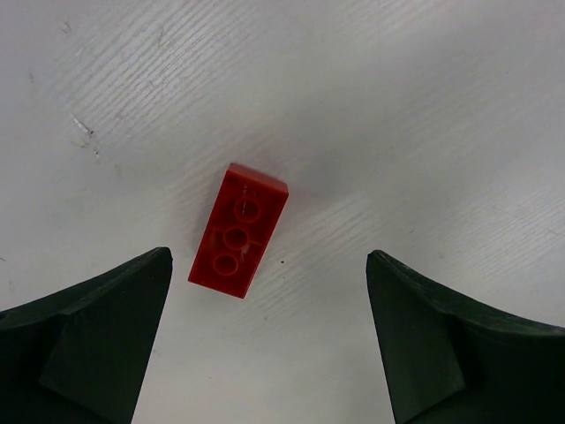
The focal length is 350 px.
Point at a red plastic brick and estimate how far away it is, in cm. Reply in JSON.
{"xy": [252, 198], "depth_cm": 16.7}
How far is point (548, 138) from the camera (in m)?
0.18
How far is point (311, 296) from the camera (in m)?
0.21
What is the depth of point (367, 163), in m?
0.18
